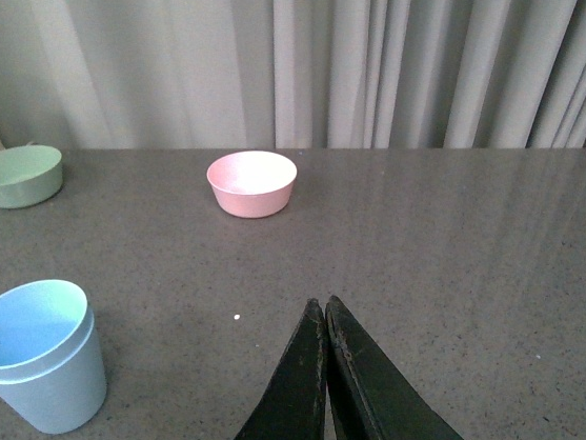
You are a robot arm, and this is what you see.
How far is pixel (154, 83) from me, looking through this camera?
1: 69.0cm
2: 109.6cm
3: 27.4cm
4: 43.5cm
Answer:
1
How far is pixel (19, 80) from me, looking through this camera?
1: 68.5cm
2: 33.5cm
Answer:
1
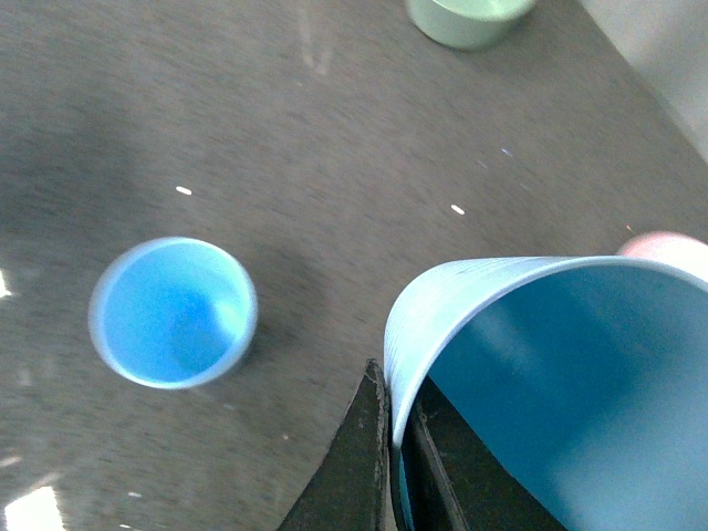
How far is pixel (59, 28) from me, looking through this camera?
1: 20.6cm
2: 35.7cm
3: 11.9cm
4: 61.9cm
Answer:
2
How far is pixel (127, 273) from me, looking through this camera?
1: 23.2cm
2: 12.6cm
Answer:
1
